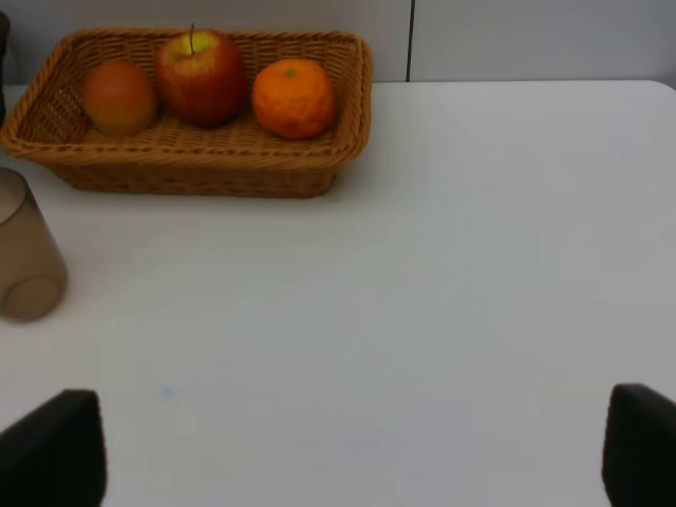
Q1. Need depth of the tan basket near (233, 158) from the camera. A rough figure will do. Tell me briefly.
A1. Depth: 50 centimeters.

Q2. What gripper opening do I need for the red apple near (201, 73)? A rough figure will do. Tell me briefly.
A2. 8 centimeters wide.

